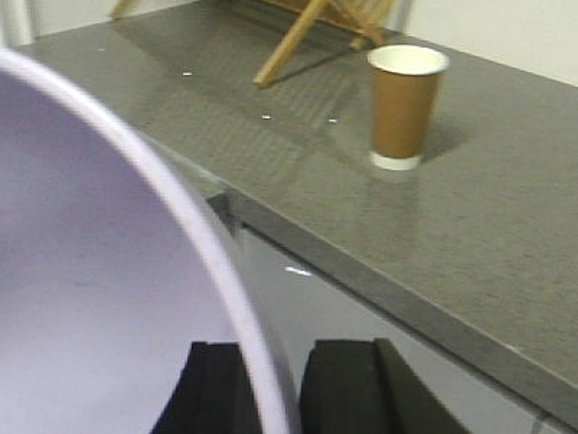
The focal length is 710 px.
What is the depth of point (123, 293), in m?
0.147
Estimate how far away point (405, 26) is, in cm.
131.9
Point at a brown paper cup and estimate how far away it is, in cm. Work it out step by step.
Position in the image: (407, 71)
Endpoints: (408, 45), (408, 167)
Apparent size = 167 - 45 = 122 px
Actual size ≈ 14.9 cm
Distance from the camera = focal length × actual size / apparent size = 710 × 14.9 / 122 = 86.7 cm
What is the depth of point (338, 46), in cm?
124.8
